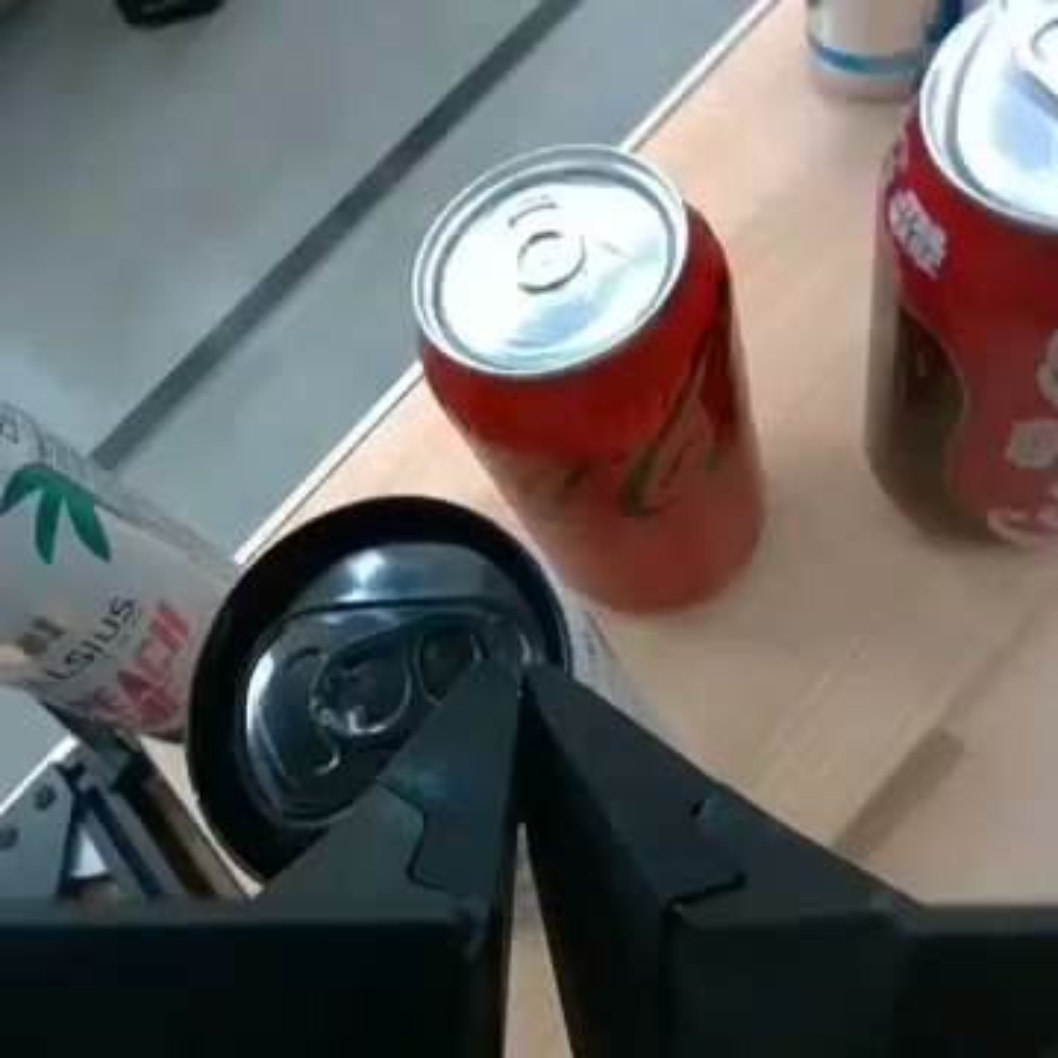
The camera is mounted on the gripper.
If the photo is rotated 90 degrees clockwise, which ends up farther right: the red can at (583, 354) or the black-topped can at (395, 592)?
1. the black-topped can 2. the red can
Answer: 2.
If the items were listed from top to bottom as they appear in the image, would the black-topped can at (395, 592) come before the red can at (583, 354)?
1. yes 2. no
Answer: 2.
Turn the picture a quarter turn clockwise: would the red can at (583, 354) be below or above the black-topped can at (395, 592)?
1. below 2. above
Answer: 1.
From the viewpoint of someone facing the lens, which side is the red can at (583, 354) on when compared to the black-topped can at (395, 592), left or right?
1. right 2. left
Answer: 2.
